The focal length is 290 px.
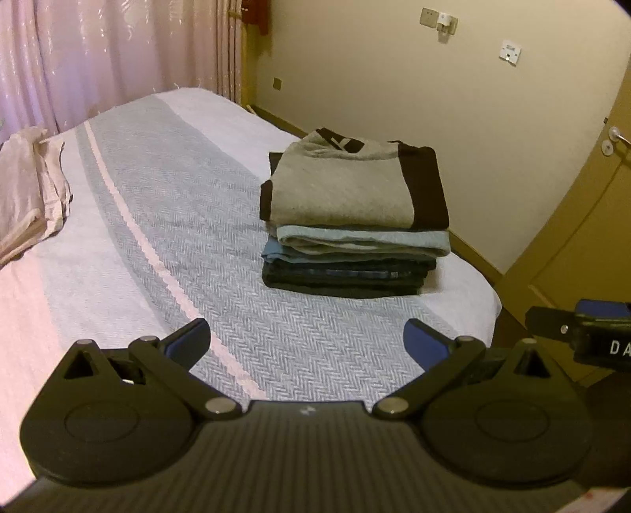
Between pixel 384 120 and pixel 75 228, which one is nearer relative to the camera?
pixel 75 228

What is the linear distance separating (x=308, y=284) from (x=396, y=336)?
177 mm

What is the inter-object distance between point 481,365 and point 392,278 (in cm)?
43.2

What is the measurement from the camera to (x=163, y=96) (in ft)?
3.31

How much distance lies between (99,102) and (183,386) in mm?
1658

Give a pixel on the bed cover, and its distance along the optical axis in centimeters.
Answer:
[166, 221], 60.4 centimeters

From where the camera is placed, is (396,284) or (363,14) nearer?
(396,284)

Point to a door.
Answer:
(584,221)

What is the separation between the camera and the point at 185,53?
120.5 centimetres

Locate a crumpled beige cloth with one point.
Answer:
(28, 190)

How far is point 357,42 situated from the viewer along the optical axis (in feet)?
3.96

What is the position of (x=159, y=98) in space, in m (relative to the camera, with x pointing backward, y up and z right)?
(-1.001, 0.704, -0.674)

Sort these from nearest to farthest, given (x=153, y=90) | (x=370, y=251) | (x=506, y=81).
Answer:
1. (x=370, y=251)
2. (x=506, y=81)
3. (x=153, y=90)

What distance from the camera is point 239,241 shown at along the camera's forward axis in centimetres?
58.7

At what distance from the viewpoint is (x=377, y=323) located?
0.49 metres

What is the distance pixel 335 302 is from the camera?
514mm

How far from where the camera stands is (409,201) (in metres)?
0.45

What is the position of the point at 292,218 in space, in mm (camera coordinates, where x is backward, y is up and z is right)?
(-444, 66, -35)

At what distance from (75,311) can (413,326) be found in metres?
0.62

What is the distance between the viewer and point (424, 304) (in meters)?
0.52
